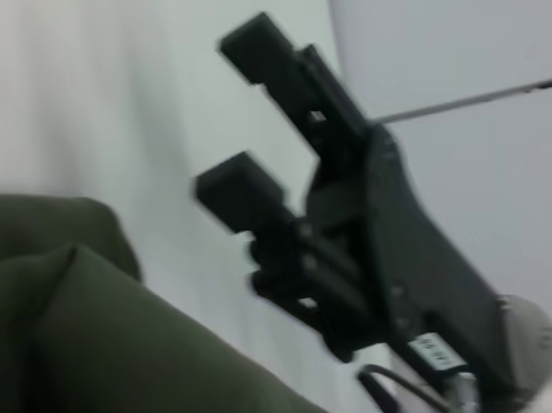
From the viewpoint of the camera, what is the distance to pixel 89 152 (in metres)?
0.325

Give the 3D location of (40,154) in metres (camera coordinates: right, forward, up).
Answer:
(-0.086, 0.295, 0.019)

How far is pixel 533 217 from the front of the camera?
0.655 m

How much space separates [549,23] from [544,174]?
0.115m

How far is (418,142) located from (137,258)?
399 millimetres

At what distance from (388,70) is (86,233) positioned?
444mm

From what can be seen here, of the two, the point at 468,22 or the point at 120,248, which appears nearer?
the point at 120,248

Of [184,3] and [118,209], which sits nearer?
[118,209]

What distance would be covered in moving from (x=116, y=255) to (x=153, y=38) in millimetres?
128

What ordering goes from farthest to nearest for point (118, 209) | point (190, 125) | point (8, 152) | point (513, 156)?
point (513, 156) → point (190, 125) → point (118, 209) → point (8, 152)

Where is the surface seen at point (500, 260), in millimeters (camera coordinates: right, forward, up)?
(178, 666, -44)

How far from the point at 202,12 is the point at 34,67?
16.8cm

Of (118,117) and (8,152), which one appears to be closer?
(8,152)

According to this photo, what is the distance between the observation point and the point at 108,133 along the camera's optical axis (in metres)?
0.340

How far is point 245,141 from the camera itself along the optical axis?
47.6 cm

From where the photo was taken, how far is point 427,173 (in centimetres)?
68.3

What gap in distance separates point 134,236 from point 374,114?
0.390 meters

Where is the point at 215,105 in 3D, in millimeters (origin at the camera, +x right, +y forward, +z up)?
(-33, 447, 56)

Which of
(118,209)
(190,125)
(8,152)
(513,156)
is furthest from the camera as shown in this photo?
(513,156)

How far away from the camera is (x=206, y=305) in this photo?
0.395 metres

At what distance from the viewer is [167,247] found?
1.212 feet

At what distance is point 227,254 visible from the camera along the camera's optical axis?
42.8cm

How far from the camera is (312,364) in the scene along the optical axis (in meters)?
0.516
